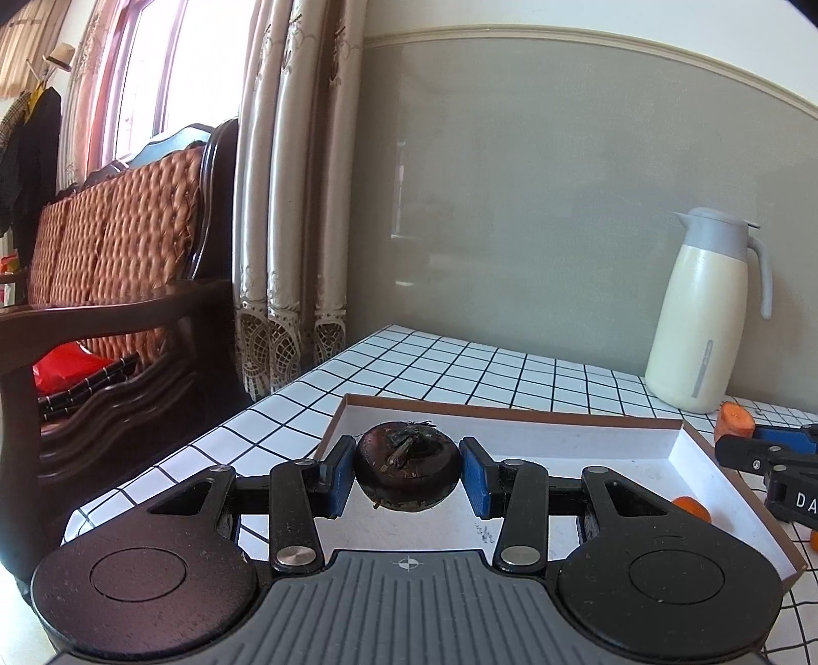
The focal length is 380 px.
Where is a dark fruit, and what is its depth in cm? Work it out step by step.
Position in the image: (407, 465)
Opposite edges: (404, 511), (409, 422)
Apparent size = √((409 − 404)² + (511 − 422)²) = 89 px
Real size ≈ 3.2 cm
Depth = focal length × real size ÷ apparent size = 380 × 3.2 ÷ 89 = 13.7 cm
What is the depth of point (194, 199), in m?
0.612
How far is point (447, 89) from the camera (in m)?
0.538
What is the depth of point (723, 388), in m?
0.397
